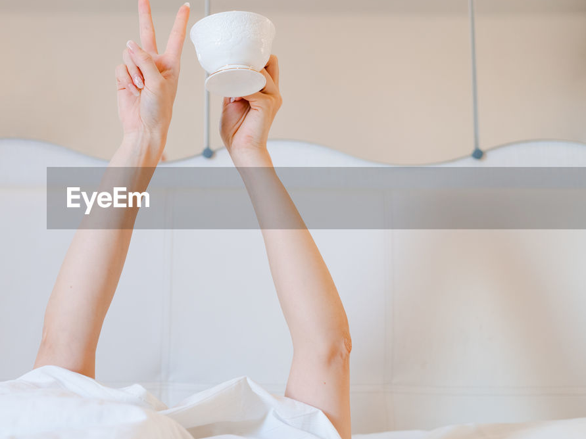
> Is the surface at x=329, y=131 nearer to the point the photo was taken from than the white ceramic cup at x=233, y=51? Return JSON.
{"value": false}
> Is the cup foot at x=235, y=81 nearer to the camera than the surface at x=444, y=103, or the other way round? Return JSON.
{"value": "cup foot at x=235, y=81"}
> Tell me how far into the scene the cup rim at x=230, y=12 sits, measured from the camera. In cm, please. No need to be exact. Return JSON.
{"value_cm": 112}
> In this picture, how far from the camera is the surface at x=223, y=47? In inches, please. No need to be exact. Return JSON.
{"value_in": 44}
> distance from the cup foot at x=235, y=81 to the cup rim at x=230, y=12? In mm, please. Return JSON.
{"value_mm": 87}
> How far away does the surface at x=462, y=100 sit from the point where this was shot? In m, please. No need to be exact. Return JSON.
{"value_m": 1.50}
